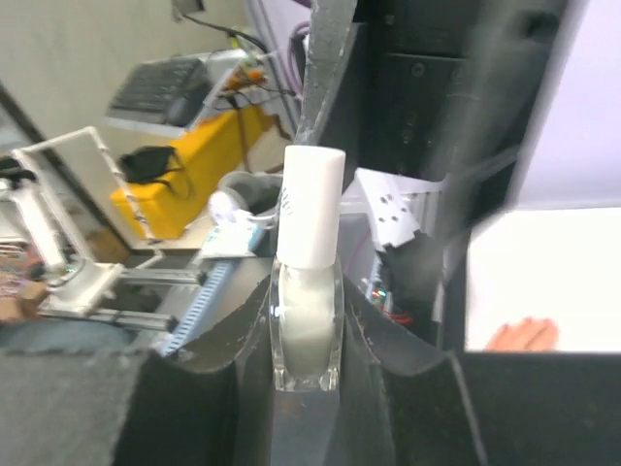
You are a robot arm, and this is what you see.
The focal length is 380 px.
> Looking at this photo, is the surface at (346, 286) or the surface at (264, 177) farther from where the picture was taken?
The surface at (264, 177).
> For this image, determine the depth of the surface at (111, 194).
254.7cm.
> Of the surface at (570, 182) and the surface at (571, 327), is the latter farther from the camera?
No.
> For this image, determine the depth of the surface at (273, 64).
69.8cm.
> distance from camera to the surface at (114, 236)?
260.7cm.
